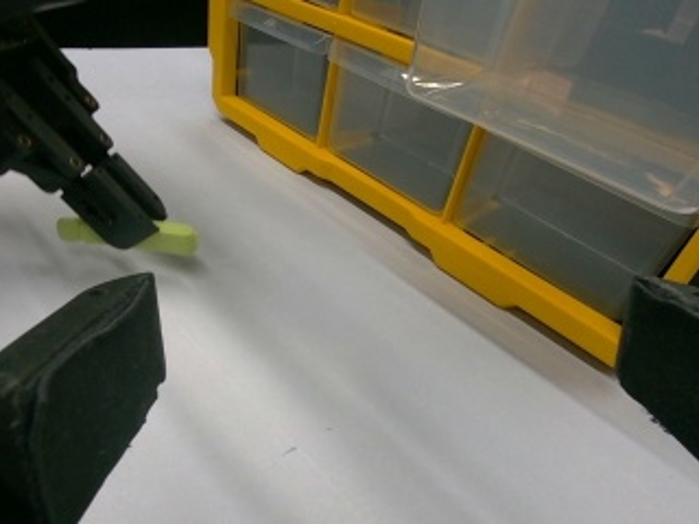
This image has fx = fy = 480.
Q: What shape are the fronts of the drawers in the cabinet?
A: Rectangular
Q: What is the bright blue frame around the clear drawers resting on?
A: The frame around the drawers is yellow, not blue, and it rests on a white surface.
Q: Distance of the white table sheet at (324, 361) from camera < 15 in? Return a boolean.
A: True
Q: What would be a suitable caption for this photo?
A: A dark robot gripper holds a small green stick near a cabinet of clear drawers.
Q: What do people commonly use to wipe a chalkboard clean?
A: A felt eraser
